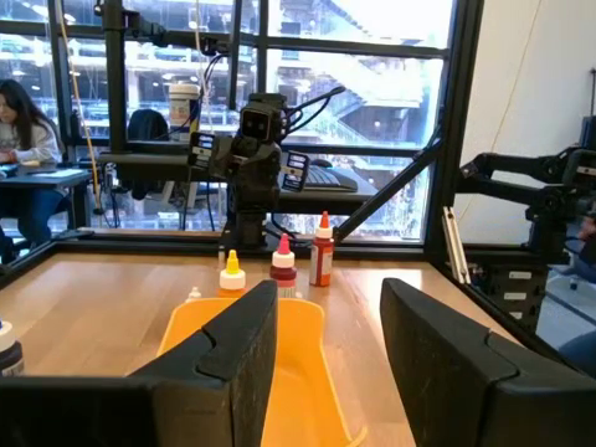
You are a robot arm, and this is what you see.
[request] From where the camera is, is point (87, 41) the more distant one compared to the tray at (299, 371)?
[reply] yes
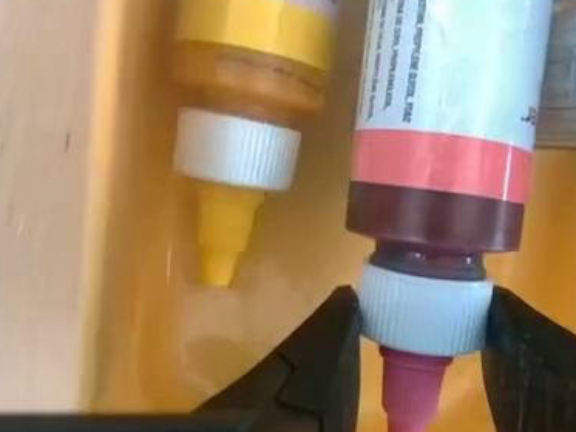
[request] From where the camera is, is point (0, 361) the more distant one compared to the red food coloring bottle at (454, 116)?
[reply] yes
